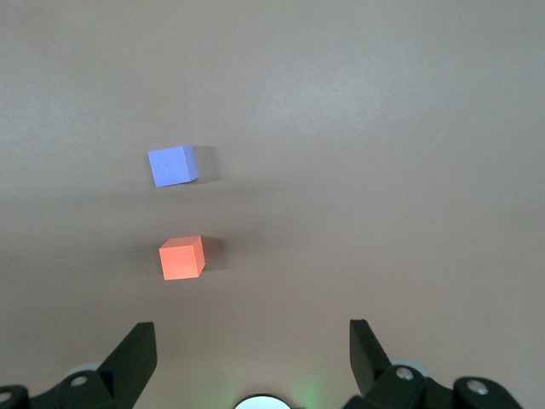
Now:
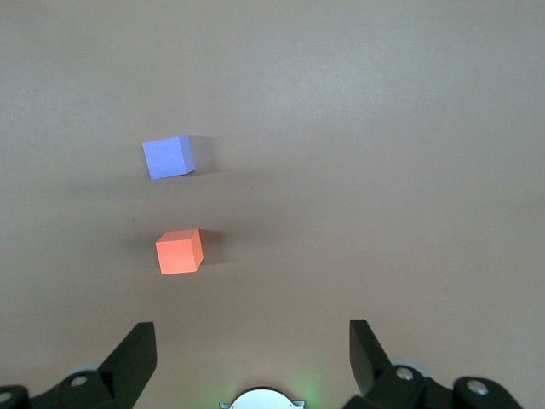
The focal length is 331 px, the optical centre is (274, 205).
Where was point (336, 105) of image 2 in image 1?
[335, 116]
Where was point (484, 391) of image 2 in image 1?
on the gripper
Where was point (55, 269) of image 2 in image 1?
[60, 275]
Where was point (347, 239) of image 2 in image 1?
[345, 245]
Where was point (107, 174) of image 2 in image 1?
[113, 182]
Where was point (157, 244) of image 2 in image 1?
[161, 250]
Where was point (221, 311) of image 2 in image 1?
[222, 317]
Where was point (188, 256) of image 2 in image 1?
[191, 262]
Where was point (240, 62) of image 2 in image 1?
[242, 75]
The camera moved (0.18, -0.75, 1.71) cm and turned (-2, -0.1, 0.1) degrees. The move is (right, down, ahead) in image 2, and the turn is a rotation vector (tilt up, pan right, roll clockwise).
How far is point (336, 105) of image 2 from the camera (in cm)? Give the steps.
In image 1: (335, 116)
Lens distortion: small
Corrected for the turn = (335, 116) rotated by (2, 0.1, -0.1) degrees = (336, 103)
Disparity in y = 103 - 105 = -2 px, too small to triangulate
Depth ~ 56.1 cm
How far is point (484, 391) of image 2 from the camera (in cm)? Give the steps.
In image 1: it moves with the camera, so can't triangulate
Depth ~ 9.2 cm
